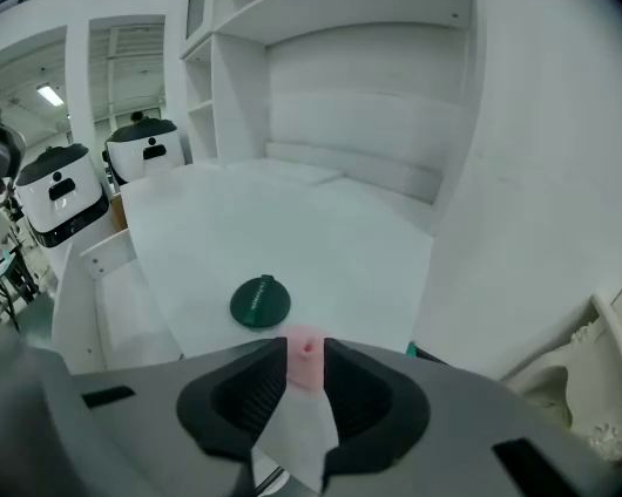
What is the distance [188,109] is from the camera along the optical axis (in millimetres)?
572

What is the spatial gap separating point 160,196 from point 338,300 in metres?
0.507

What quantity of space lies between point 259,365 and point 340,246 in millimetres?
194

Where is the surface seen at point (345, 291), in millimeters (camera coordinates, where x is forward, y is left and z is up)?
(182, -36, -45)

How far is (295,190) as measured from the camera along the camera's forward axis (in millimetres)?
422

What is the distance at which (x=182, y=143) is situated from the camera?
120.0cm

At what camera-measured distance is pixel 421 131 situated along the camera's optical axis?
1.273 ft

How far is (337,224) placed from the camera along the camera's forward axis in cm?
29.7

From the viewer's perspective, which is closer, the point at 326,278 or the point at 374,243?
the point at 326,278

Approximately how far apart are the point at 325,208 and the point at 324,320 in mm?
246

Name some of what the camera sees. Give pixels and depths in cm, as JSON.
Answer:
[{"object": "green disc", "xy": [259, 300], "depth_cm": 14.7}]

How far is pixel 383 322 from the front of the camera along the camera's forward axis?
0.504ft

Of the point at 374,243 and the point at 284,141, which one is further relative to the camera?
the point at 284,141

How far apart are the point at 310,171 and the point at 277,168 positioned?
12.1cm

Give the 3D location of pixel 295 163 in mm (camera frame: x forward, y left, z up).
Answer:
(649, 59, 331)

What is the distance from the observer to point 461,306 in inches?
20.70

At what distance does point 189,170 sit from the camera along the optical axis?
59.5 centimetres

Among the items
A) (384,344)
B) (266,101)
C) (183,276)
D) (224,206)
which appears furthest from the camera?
(266,101)
